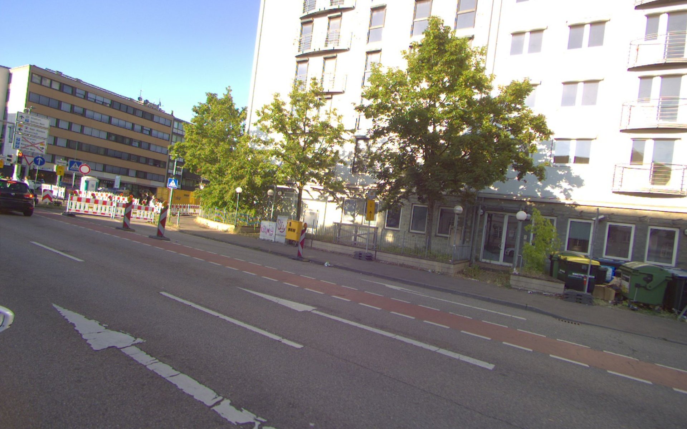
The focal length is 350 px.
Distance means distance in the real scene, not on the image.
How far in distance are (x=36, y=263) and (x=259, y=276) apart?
4.40 m

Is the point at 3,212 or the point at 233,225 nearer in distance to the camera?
the point at 3,212

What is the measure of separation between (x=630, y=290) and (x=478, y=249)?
7.91m

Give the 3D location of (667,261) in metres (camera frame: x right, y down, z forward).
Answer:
(14.10, 1.59, 15.45)

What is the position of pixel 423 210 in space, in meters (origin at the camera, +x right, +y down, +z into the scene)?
(4.67, -0.79, 20.95)

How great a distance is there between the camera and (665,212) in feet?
50.8

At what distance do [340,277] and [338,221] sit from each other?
41.6ft

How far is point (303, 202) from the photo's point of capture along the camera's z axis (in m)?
25.1

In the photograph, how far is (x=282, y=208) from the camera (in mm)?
25980

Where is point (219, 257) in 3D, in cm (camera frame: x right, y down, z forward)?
(-407, 104, 1144)

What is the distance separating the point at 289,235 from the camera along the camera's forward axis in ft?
58.9

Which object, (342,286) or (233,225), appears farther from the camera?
(233,225)

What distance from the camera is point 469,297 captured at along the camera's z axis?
10811 millimetres

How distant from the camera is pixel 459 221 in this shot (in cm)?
1967

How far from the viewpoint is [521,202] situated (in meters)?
18.3

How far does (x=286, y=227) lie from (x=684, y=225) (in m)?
17.9

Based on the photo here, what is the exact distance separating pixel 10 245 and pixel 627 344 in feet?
45.9

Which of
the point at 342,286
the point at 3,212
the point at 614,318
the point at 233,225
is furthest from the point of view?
the point at 233,225

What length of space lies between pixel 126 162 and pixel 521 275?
2900 inches

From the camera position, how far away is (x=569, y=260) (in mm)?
12334

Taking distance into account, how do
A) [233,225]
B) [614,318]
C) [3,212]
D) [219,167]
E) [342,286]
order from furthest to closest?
1. [219,167]
2. [233,225]
3. [3,212]
4. [614,318]
5. [342,286]

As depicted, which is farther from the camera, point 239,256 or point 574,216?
point 574,216

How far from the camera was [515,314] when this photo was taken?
888 cm
